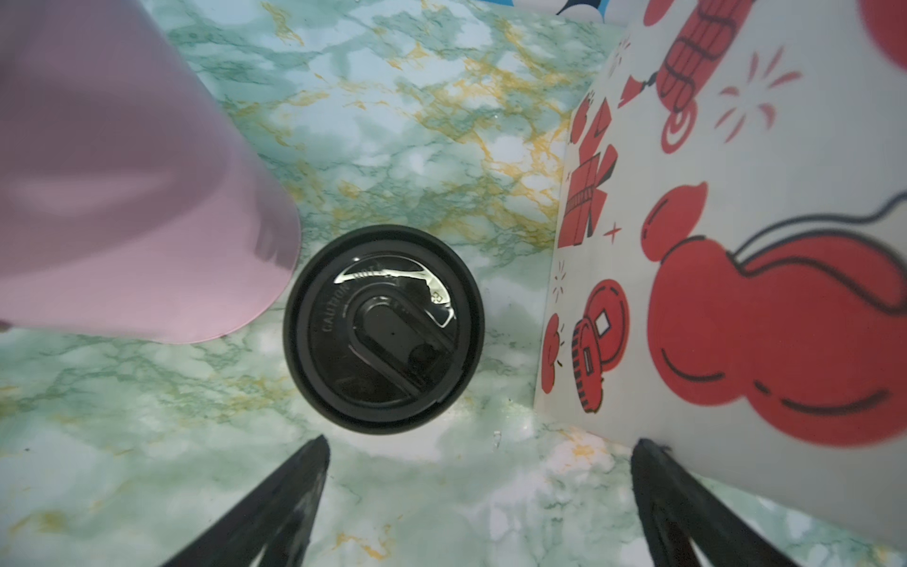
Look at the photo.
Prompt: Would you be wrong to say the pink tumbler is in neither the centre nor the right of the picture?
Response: No

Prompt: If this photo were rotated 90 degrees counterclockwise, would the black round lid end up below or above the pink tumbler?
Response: Above

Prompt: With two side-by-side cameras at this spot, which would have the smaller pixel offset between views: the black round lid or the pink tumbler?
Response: The black round lid

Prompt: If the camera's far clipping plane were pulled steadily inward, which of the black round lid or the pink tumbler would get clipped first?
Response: The black round lid

